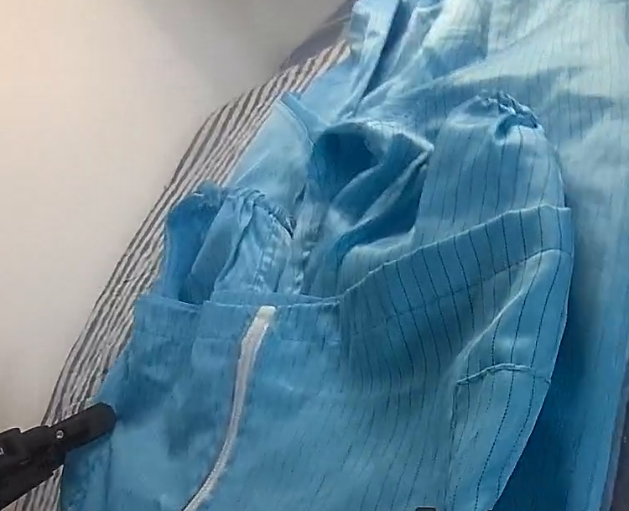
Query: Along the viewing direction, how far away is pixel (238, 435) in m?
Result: roughly 0.194 m
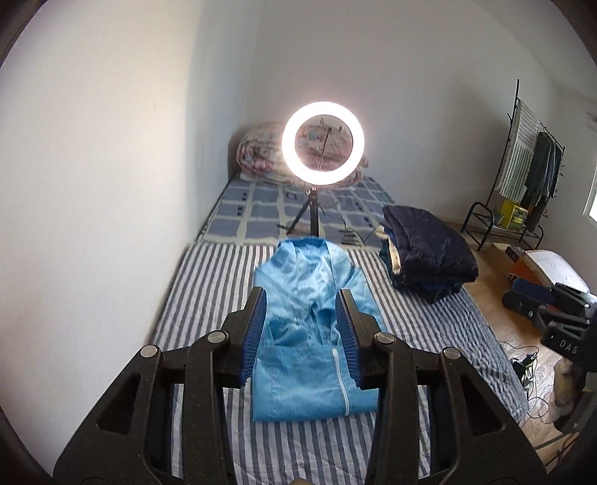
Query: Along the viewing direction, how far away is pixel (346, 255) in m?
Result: roughly 0.728 m
